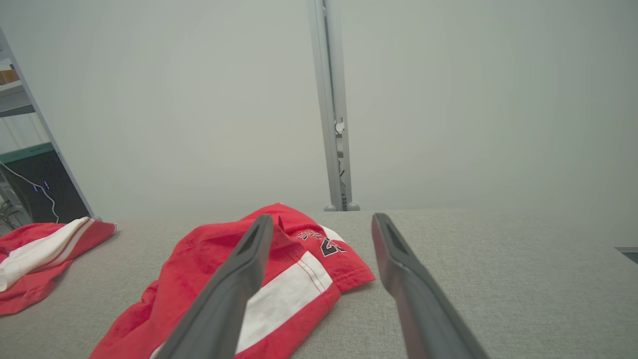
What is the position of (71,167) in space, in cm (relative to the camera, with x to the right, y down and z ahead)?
(-89.7, -11.5, 85.8)

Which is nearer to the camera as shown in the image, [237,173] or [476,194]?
[476,194]

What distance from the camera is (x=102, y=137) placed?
2.587ft

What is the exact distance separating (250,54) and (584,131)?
845mm

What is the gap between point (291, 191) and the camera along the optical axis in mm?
758

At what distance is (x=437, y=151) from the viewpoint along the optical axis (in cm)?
64.7

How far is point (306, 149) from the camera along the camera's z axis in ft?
2.295

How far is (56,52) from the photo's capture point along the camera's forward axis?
27.40 inches

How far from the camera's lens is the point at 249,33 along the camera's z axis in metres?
0.606

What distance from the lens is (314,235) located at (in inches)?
11.33

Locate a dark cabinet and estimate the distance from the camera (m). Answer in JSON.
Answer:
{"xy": [45, 195], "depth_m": 1.200}

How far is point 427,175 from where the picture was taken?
0.676 m

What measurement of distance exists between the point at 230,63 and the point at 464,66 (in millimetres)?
580

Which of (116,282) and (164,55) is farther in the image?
(164,55)

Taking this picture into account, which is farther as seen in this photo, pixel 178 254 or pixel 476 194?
pixel 476 194

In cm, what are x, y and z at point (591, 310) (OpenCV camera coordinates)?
(25.7, 10.5, 21.7)

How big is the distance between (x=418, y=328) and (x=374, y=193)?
0.679 metres

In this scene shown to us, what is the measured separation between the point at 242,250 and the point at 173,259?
7.37 inches
